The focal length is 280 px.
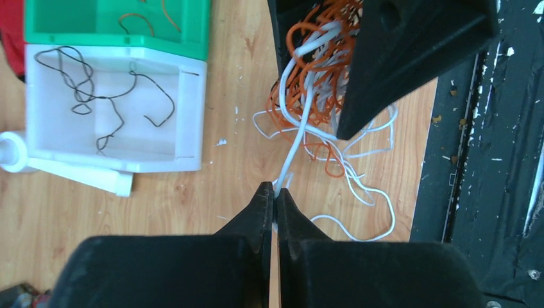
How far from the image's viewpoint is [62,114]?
1.051 ft

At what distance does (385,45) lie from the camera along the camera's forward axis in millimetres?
94

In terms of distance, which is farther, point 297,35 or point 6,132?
point 6,132

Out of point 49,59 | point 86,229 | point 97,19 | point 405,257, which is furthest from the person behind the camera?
point 86,229

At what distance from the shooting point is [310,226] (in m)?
0.09

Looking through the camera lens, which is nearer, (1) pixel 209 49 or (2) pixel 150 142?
(1) pixel 209 49

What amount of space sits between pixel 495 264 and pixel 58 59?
507mm

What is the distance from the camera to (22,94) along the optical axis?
39.1 centimetres

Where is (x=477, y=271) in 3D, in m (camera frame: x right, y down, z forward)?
(0.209, 0.120, 0.285)

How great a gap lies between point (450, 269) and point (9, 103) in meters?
0.55

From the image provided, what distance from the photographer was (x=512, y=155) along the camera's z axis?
271mm

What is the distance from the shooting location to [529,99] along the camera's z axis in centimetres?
26.4

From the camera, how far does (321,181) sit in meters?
0.31

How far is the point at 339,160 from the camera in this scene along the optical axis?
30.5cm

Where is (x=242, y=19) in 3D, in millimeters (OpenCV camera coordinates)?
(-39, -158, 316)

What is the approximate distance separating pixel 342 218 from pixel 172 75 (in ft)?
0.86

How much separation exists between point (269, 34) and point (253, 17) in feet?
0.09
